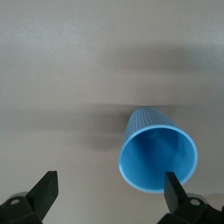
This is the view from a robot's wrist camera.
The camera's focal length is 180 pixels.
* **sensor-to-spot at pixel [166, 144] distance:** 0.253 m
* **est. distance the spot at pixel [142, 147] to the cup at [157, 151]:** 0.024 m
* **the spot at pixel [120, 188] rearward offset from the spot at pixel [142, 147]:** 0.060 m
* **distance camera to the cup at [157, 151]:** 0.253 m
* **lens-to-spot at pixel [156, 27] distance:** 0.243 m
